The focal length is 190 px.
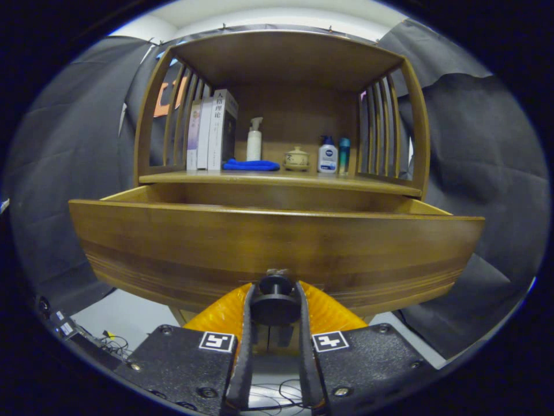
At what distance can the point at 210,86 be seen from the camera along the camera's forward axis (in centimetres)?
47.1

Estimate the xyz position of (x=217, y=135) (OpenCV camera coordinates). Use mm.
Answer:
(-171, -239, 477)

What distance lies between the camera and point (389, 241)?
153 millimetres

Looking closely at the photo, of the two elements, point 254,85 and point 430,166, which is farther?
point 430,166

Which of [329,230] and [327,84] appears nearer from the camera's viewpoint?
[329,230]

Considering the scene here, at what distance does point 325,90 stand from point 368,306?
73.9 cm

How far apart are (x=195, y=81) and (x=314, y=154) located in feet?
1.67

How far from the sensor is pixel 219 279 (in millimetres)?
163

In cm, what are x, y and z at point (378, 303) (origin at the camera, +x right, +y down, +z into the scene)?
(12.6, 13.6, 17.5)

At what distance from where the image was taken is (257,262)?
157 mm

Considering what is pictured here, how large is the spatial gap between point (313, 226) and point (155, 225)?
5.68 inches

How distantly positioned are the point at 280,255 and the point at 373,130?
52.3 centimetres

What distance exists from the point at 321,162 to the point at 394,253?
0.52 meters

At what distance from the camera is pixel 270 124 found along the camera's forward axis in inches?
23.92

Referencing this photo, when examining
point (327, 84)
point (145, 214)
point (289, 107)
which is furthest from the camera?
point (289, 107)

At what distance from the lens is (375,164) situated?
1.533 feet

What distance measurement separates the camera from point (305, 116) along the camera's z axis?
59.4 centimetres

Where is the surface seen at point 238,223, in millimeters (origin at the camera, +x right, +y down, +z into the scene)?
(-31, 15, 147)

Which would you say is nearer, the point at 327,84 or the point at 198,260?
the point at 198,260

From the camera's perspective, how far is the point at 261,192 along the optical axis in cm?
42.0

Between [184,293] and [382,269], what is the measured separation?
0.714 feet

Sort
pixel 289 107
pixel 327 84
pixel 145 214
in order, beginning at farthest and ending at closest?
pixel 289 107 → pixel 327 84 → pixel 145 214

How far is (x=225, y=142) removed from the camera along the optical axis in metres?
0.51
